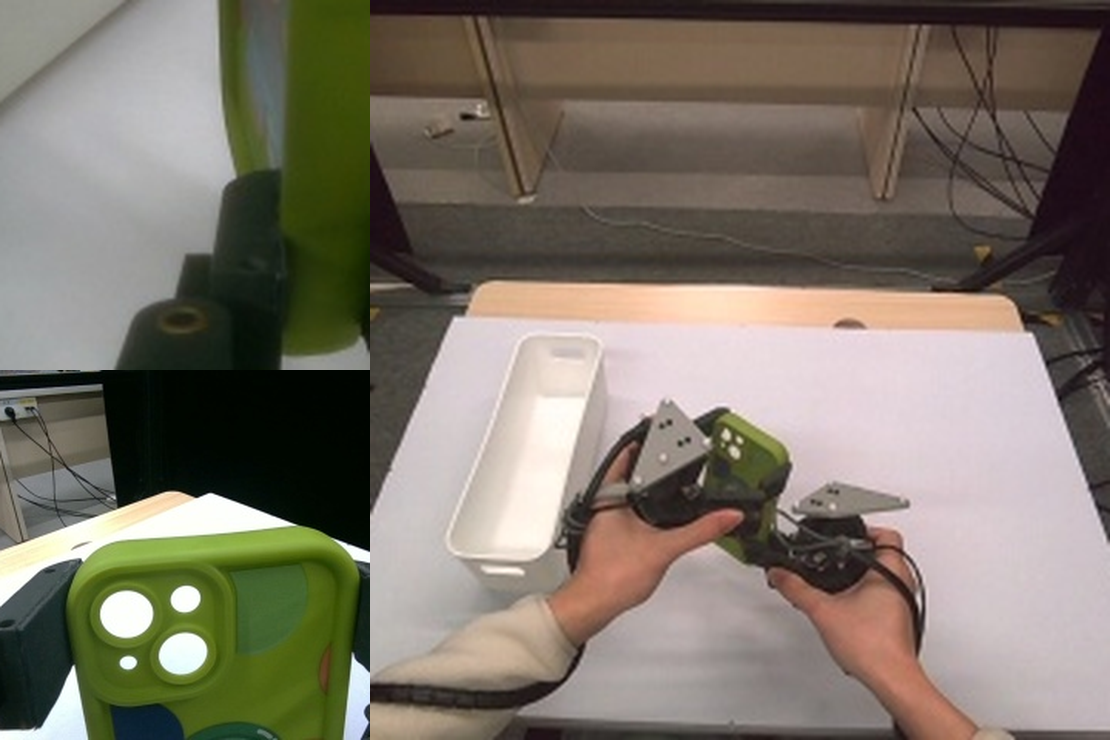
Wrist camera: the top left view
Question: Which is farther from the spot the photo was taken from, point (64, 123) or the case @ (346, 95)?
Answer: Point (64, 123).

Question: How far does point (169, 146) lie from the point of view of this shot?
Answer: ~0.223 meters.

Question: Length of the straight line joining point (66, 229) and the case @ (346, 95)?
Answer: ~0.163 meters.

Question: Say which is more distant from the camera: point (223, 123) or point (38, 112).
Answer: Point (38, 112).

